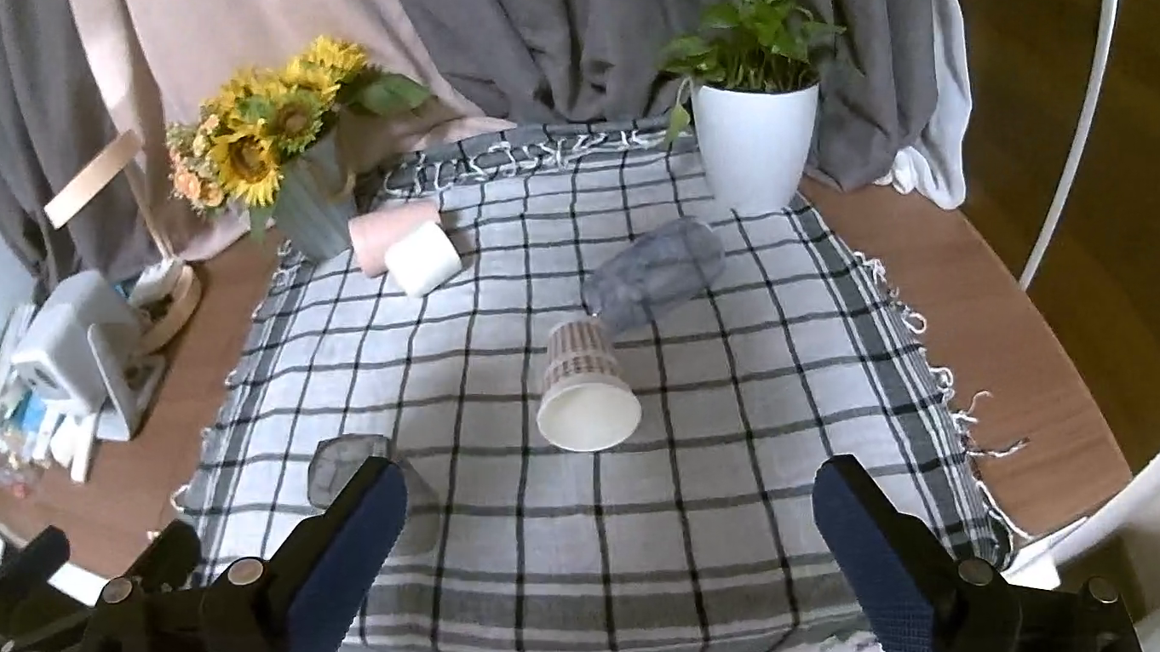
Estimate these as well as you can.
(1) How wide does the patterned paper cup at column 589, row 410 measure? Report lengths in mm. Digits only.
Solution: 64
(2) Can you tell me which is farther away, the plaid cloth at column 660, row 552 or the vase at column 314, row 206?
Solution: vase
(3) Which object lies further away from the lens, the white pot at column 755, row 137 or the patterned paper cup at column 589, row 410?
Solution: white pot
